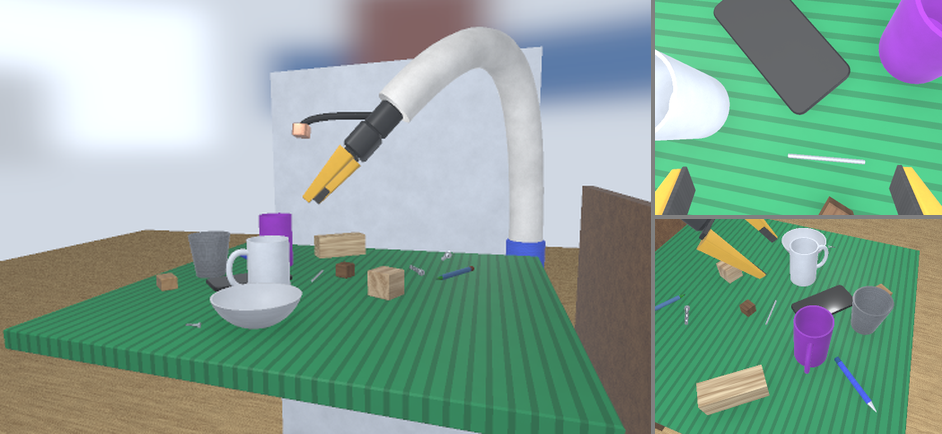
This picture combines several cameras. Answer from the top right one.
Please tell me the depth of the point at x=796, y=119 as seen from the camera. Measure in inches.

Approx. 10.8 inches.

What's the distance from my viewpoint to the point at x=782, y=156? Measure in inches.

Approx. 10.7 inches.

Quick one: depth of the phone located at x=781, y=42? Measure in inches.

Approx. 10.8 inches.

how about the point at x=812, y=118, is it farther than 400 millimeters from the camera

No.

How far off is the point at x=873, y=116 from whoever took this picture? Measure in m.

Approx. 0.265 meters.

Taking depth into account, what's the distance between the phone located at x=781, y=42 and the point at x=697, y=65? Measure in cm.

Approx. 9.8 centimeters.

